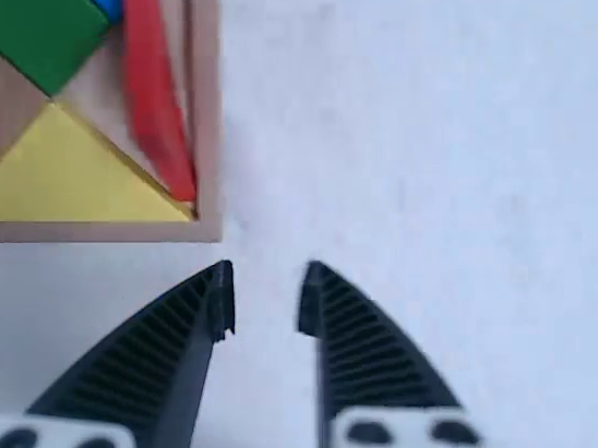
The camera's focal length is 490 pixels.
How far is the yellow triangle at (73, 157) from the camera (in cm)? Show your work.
Real span ≈ 4.4 cm
Edge pixels: (73, 112), (73, 221)
Span in the image = 221 - 112 = 109 px
Distance from the camera = focal length * real span / span in the image = 490 * 4.4 / 109 = 19.8 cm
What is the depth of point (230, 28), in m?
0.173
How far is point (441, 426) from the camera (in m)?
0.077
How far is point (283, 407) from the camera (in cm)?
24.4
